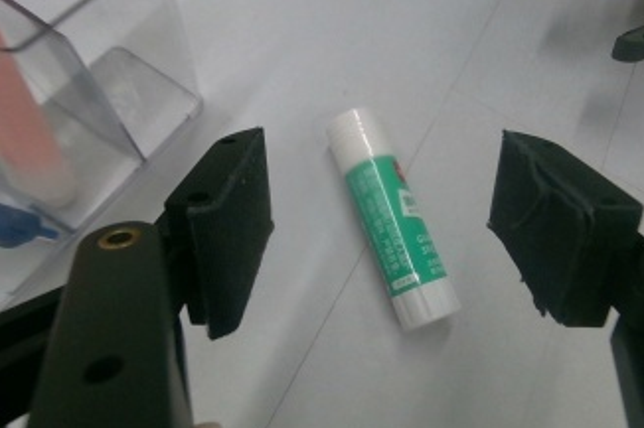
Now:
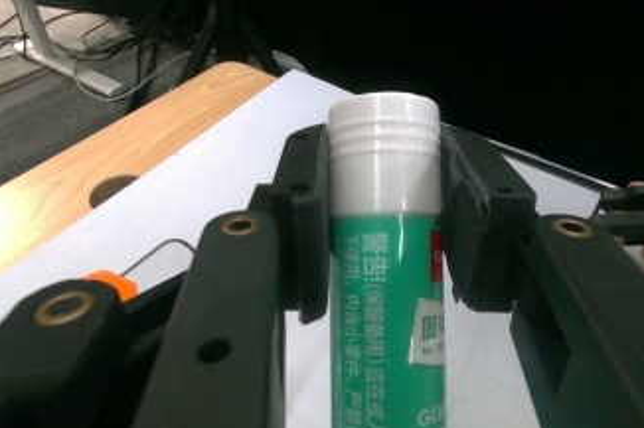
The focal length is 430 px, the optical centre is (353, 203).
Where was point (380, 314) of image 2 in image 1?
moved
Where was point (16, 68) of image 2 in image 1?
out of view
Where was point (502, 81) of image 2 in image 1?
out of view
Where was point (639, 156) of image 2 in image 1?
out of view
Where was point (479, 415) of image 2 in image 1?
[460, 138]
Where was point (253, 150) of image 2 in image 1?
out of view
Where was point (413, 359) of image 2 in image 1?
moved
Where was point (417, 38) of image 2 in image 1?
out of view
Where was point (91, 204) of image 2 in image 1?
out of view
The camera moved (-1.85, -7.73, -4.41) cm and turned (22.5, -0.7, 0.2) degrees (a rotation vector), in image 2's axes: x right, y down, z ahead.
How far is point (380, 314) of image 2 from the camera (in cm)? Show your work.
In image 1: it moved, so can't triangulate
Estimated depth ~ 8.9 cm
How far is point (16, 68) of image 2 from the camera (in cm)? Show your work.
In image 1: out of view, so can't triangulate
Estimated depth ~ 150.3 cm
